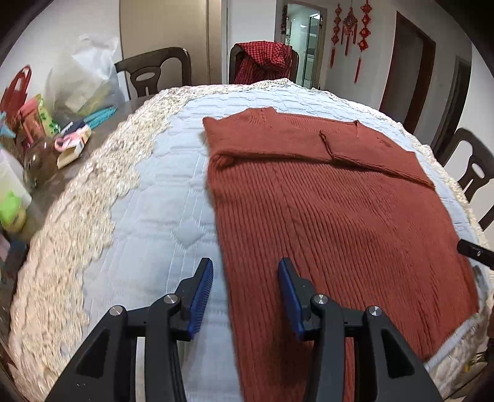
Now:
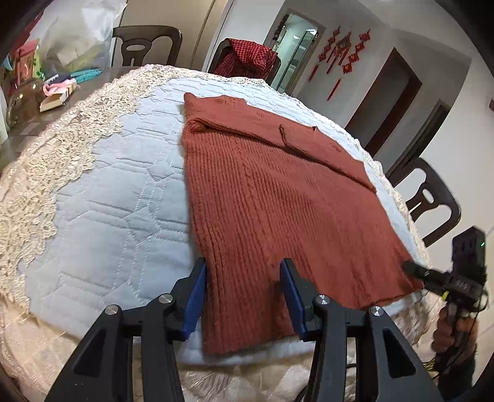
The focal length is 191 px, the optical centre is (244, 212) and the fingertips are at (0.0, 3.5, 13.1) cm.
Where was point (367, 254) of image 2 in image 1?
[436, 281]
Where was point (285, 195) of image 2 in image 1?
[343, 237]
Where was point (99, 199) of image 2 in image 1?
[125, 281]
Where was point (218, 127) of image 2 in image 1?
[249, 156]
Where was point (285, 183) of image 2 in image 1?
[341, 217]
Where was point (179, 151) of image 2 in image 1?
[208, 199]
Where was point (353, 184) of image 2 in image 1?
[412, 186]
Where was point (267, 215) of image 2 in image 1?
[324, 274]
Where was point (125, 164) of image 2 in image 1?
[147, 229]
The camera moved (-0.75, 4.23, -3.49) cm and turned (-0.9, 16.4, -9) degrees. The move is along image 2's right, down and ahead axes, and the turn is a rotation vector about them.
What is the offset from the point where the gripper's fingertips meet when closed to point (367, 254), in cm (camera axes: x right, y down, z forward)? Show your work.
In image 1: (436, 281)
Lens distortion: too large to triangulate
Depth by eye ≈ 18.1 cm
Right of the camera ≈ 14.1 cm
Down from the camera ≈ 4.7 cm
Offset = (right, down, depth) - fingertips = (14.1, 4.7, 18.1) - (0.0, 3.5, 13.1) = (14.1, 1.2, 5.0) cm
Would the fingertips close on that exact spot? no
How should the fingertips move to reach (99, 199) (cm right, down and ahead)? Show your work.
In image 1: (125, 281)
Lens distortion: large, but it mostly cancels out here
Without the rotation = (125, 281) rotated by (0.9, -16.4, 9) degrees = (17, 267)
Shift in x = 17 - 99 = -82 px
Pixels from centre = 17 - 244 = -227 px
Depth = (focal length · move right - pixels from centre · move ahead) / shift = (191 · (-0.75) - (-227) · (-3.49)) / (-82) = (-143.25 - 792.23) / (-82) = -935.48 / (-82) = 11.4 cm
Right of the camera ≈ -10.9 cm
Down from the camera ≈ -1.0 cm
Offset = (right, down, depth) - fingertips = (-10.9, -1.0, 11.4) - (0.0, 3.5, 13.1) = (-10.9, -4.5, -1.7) cm
Would the fingertips close on that exact spot? no
